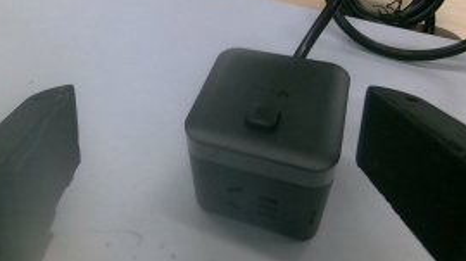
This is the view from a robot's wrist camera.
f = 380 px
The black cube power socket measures 5.8 centimetres across.
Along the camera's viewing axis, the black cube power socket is 14.0 centimetres out.
